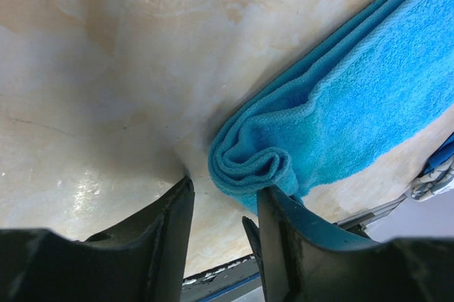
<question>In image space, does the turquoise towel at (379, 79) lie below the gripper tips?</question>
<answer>no</answer>
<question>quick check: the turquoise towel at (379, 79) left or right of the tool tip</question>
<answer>right</answer>
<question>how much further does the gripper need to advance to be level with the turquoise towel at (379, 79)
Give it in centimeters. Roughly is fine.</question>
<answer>roughly 4 cm</answer>
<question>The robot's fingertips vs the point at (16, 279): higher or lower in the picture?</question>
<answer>higher</answer>
